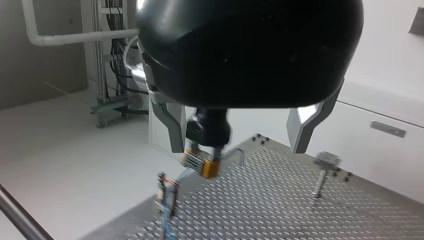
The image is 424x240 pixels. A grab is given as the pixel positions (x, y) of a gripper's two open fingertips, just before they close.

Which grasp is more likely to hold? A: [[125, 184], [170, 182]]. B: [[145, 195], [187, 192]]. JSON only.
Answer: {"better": "B", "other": "slips"}

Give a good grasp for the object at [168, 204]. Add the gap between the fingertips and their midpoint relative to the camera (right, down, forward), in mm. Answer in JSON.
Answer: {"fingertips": [[143, 195], [189, 194]], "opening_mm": 63, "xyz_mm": [-67, 92, 423]}

